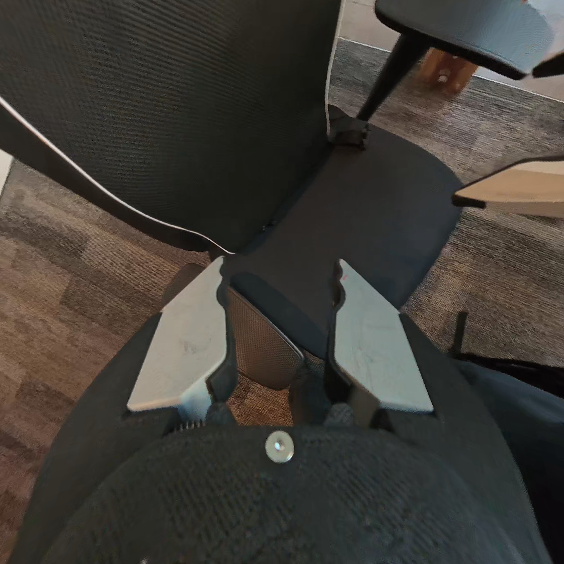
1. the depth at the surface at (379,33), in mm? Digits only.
1018
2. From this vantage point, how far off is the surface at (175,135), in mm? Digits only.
245
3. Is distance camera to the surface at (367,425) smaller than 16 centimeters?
yes
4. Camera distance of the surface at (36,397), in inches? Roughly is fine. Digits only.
44
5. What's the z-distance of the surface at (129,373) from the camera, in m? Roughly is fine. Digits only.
0.07
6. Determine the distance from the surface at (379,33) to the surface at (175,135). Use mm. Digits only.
1311
